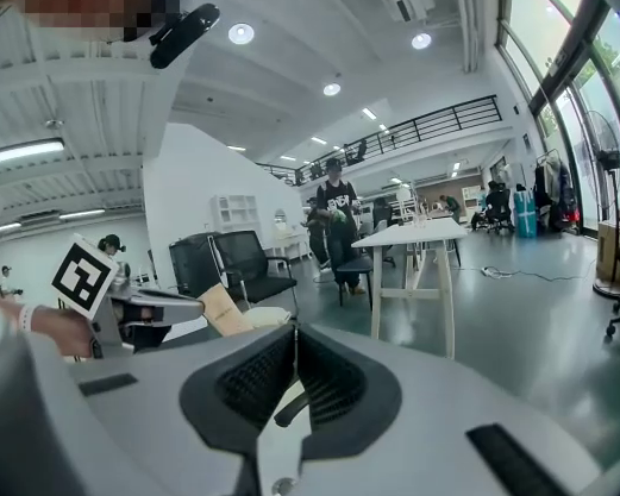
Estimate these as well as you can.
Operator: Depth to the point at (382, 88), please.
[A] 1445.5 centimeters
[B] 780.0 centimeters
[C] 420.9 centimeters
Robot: C
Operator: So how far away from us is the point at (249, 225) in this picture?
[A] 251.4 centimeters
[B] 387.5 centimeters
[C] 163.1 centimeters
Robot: B
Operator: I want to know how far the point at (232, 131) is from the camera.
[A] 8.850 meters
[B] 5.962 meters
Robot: B
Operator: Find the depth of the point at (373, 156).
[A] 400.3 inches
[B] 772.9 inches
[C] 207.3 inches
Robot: C
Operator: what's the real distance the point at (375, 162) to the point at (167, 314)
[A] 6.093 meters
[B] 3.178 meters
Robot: A
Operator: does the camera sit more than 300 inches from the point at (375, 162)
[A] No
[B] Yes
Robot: A
